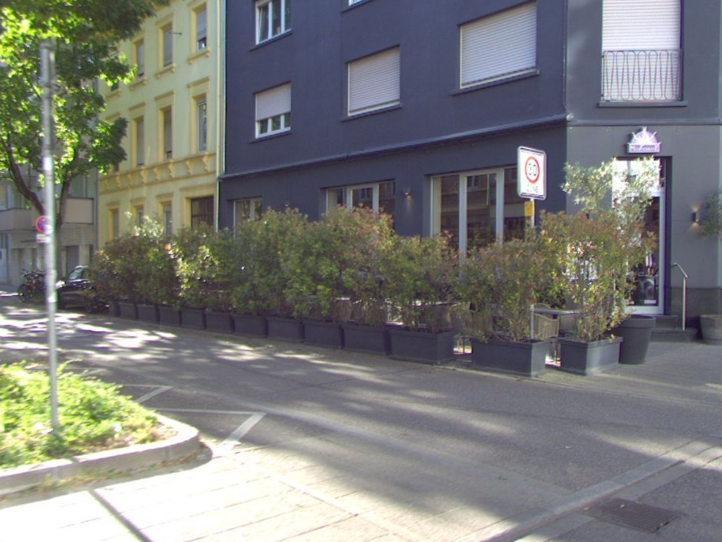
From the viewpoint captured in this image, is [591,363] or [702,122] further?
[702,122]

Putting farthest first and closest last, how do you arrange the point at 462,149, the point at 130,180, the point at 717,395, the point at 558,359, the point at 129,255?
the point at 130,180 → the point at 129,255 → the point at 462,149 → the point at 558,359 → the point at 717,395

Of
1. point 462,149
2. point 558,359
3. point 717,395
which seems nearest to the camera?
point 717,395

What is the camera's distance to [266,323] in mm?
13358

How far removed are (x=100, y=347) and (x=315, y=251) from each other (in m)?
4.26

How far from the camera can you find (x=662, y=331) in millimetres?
12382

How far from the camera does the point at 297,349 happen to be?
37.2 feet

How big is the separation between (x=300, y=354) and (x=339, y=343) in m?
1.06

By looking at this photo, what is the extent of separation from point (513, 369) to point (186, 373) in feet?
14.6

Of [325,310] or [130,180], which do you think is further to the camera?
[130,180]

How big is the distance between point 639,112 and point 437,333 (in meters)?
6.19

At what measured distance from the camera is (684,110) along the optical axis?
12711 mm

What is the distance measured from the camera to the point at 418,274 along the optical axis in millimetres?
10809

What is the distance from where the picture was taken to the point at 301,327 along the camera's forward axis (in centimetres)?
1250

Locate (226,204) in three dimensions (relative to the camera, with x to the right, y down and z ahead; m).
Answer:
(-4.38, -2.07, 21.24)

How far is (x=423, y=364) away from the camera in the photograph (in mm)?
9617

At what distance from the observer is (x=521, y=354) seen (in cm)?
911

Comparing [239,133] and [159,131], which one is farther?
[159,131]

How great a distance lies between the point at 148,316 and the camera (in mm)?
16929

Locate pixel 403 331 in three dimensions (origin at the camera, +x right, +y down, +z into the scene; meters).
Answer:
(0.65, 0.91, 10.44)

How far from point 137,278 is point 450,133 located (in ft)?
27.2

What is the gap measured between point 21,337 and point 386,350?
7.73 m

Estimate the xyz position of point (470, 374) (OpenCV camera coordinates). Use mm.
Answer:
(1440, 1320, 8924)
